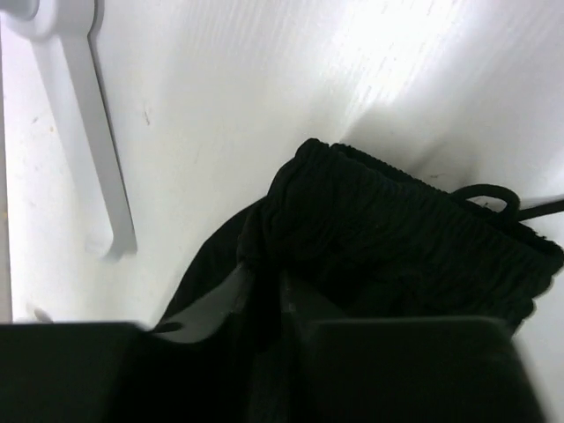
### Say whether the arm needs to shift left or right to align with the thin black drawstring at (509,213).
right

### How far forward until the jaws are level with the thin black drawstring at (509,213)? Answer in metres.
0.020 meters

